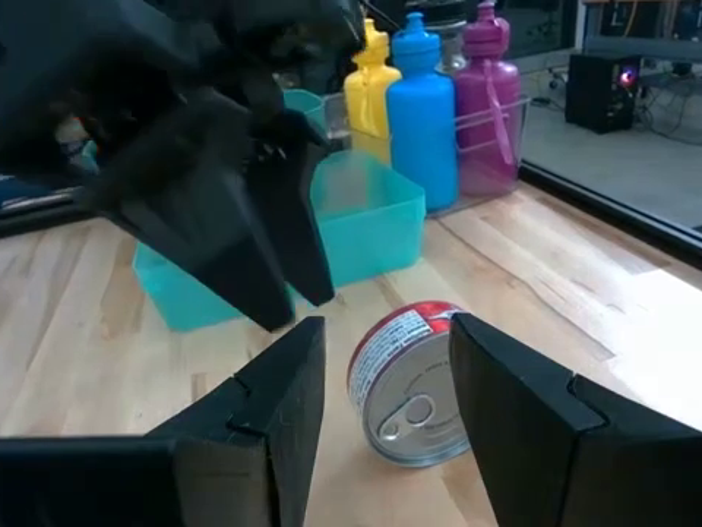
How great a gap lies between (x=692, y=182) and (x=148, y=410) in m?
2.824

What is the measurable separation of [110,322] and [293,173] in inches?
11.67

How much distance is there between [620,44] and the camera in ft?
10.759

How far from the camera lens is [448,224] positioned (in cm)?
51.0

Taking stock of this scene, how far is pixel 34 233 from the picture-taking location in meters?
0.663

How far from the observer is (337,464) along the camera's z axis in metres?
0.269

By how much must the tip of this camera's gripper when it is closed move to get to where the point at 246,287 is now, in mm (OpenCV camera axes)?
(-47, -10, 58)

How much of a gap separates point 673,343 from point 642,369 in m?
0.038

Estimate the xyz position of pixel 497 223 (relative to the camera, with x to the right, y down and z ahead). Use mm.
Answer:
(154, -42, 498)

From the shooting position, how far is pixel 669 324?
1.084 ft

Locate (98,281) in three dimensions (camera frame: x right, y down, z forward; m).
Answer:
(-0.271, 0.020, 0.509)

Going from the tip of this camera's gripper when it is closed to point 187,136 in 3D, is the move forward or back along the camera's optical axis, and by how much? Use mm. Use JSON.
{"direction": "forward", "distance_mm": 33}

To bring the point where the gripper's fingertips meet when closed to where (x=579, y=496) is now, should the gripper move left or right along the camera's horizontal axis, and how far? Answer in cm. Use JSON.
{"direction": "right", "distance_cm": 1.7}

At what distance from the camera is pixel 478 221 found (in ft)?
1.663

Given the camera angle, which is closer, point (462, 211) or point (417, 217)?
point (417, 217)

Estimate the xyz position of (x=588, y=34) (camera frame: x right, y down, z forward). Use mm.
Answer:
(1793, -1727, 3548)

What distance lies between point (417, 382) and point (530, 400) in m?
0.173

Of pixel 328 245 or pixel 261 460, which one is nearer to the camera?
pixel 261 460

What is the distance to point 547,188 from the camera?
550 millimetres

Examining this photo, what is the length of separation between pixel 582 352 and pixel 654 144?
3.228m

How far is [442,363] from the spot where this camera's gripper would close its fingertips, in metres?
0.135

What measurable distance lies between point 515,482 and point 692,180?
2.924m

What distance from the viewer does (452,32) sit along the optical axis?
1.739 ft

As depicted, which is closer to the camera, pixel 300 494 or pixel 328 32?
pixel 300 494

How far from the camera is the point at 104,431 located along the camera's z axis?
1.038 ft

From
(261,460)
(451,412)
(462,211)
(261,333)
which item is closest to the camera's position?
(261,460)

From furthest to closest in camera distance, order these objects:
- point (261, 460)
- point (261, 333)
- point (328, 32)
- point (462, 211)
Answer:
point (462, 211)
point (261, 333)
point (328, 32)
point (261, 460)
